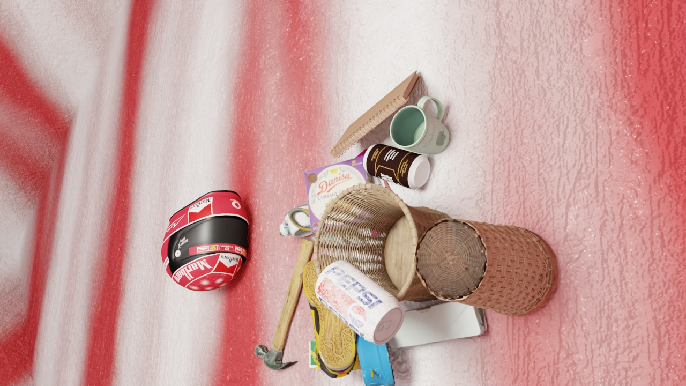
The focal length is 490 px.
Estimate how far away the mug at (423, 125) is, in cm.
96.2
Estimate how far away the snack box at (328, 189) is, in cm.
107.8
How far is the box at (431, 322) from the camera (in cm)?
91.2
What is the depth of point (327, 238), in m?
1.139
